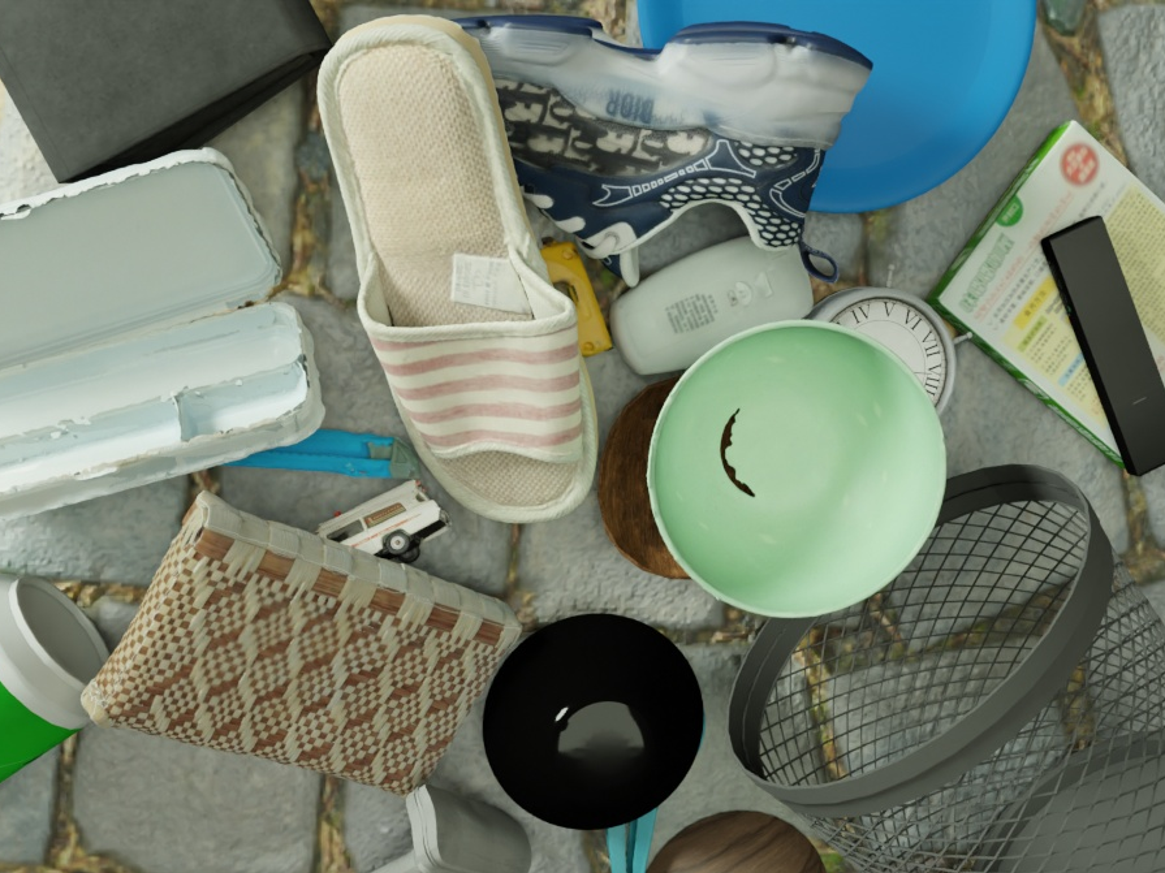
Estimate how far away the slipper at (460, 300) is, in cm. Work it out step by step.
Edges: (364, 22), (540, 521)
Physical span across the line of sight ~ 25.7 cm
Span in the image = sqrt((540 - 364)**2 + (521 - 22)**2) = 529 px
Focal length ~ 1190 px
Distance from the camera = focal length * physical span / span in the image = 1190 * 25.7 / 529 = 57.8 cm
